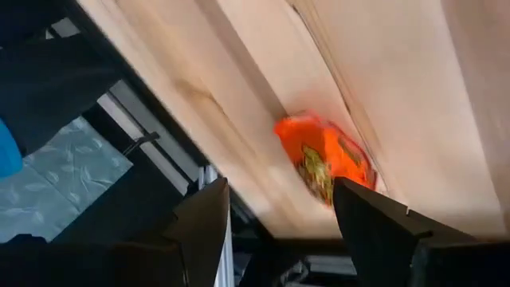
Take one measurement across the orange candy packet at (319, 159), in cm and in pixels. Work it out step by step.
True size ≈ 3.6 cm
Edges: (298, 172), (351, 140)
Apparent size = √((351 - 298)² + (172 - 140)²) = 62 px
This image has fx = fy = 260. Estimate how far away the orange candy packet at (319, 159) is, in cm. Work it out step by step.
Distance from the camera = focal length · true size / apparent size = 260 · 3.6 / 62 = 15.1 cm
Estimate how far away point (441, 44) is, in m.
0.107
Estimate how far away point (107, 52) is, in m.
0.189
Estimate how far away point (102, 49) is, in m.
0.190
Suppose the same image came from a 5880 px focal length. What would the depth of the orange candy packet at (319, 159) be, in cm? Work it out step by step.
Distance from the camera = focal length · true size / apparent size = 5880 · 3.6 / 62 = 341.4 cm
